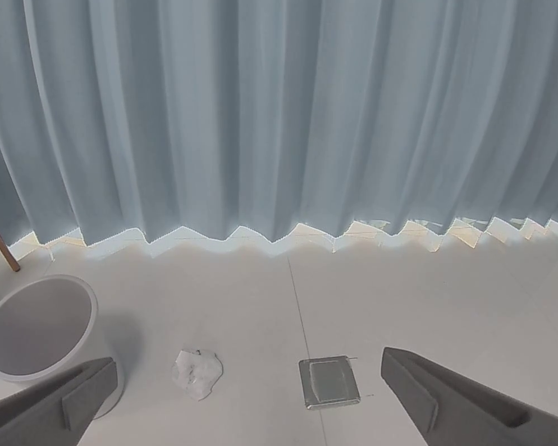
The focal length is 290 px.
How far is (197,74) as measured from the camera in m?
0.627

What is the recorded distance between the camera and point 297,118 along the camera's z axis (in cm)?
72.6

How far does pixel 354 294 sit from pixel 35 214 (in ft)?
3.381

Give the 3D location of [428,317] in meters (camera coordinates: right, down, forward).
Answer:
(0.411, 0.257, 0.731)

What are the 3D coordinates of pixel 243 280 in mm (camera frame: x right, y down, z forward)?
(-101, 163, 813)

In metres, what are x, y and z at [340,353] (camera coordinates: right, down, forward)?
(0.148, 0.304, 0.643)

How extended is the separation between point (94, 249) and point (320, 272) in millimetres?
753

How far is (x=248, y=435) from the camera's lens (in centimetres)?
47.9

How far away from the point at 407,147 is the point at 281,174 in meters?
0.383

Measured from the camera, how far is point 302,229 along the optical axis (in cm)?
100.2

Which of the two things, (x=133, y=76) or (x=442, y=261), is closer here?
(x=133, y=76)

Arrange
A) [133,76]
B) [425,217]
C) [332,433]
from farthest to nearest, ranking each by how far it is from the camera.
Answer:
[425,217] → [133,76] → [332,433]

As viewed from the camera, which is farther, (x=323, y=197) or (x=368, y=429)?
(x=323, y=197)

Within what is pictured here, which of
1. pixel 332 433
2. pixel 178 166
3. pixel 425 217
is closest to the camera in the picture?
pixel 332 433

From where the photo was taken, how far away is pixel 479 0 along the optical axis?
555 mm

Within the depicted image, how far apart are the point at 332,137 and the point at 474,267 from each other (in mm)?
659

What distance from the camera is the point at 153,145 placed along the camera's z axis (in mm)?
746

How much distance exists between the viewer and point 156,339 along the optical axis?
24.75 inches

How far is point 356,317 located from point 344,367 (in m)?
0.153

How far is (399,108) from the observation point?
0.742 meters

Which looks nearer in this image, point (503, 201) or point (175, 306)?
point (175, 306)

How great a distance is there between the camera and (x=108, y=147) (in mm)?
753

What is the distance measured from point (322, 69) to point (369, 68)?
118mm
